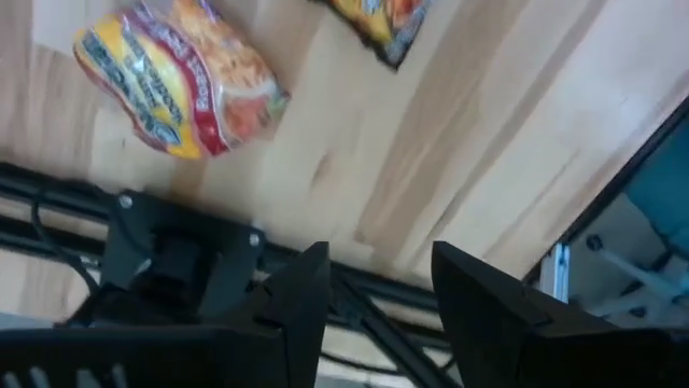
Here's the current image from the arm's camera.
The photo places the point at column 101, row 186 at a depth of 29 centimeters.
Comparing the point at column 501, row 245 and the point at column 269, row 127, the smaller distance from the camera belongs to the point at column 269, row 127.
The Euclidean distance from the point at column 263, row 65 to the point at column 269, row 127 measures 6 centimeters.
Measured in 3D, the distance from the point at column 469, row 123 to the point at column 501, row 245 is 15 centimeters.
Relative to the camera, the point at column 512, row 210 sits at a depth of 36 centimeters.
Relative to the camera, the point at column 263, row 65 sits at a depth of 24 centimeters.
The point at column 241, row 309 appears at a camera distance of 6 centimeters.
